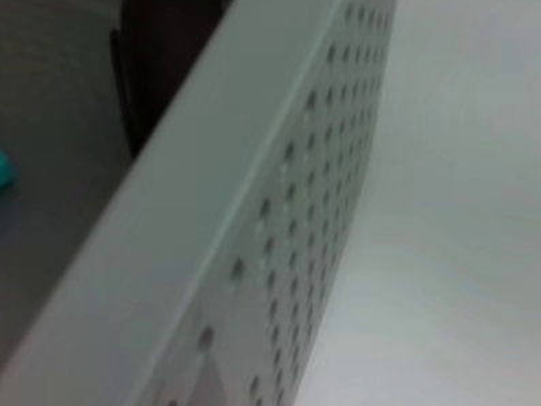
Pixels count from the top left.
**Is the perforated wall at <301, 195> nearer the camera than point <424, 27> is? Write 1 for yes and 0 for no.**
1

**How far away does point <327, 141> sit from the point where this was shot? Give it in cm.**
approximately 15 cm

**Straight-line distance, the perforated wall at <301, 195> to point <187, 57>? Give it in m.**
approximately 0.08 m

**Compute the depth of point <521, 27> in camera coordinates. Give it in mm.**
approximately 289 mm

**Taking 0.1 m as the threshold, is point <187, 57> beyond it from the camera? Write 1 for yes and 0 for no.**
1

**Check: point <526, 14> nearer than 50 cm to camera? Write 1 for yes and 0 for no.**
1

